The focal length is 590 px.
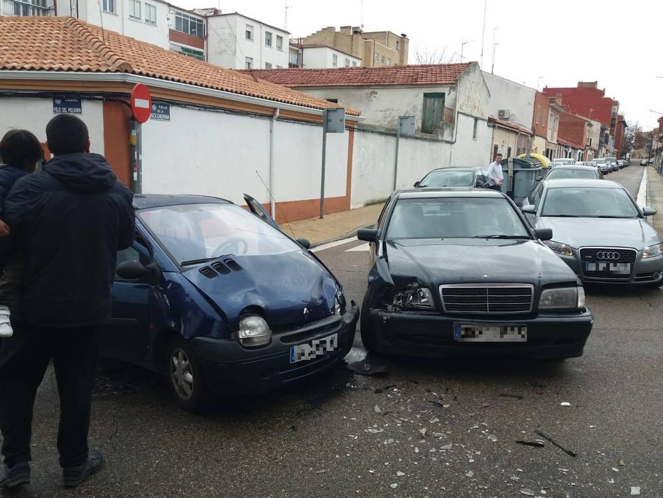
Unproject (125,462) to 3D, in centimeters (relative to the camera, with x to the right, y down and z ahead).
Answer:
(-119, 123, 339)

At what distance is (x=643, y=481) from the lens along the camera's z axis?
3200mm

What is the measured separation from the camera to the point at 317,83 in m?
29.0

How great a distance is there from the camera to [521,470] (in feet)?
10.9

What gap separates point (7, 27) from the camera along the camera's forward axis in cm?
1360

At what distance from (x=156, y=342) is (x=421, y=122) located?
24740 millimetres

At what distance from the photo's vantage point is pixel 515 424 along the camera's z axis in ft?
12.8

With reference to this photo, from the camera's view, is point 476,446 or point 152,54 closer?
point 476,446

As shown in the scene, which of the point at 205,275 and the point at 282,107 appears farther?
the point at 282,107

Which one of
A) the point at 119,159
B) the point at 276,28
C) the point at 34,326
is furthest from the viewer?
the point at 276,28

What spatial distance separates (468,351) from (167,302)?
7.45ft

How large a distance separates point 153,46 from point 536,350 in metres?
14.5

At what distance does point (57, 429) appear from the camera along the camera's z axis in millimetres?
3766

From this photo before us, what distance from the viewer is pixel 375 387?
4505 millimetres

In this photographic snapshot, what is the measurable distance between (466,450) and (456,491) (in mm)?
477

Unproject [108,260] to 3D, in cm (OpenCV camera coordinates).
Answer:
(-115, 6, 302)

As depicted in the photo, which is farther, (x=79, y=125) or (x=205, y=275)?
(x=205, y=275)

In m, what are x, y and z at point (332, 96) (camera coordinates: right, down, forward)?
(0.07, -7.50, 28.78)

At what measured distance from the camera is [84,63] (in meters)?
10.9

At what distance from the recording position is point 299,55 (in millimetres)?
69861

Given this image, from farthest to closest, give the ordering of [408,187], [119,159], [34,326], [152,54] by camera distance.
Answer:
1. [408,187]
2. [152,54]
3. [119,159]
4. [34,326]

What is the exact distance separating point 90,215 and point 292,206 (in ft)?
41.4

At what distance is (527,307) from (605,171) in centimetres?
5505
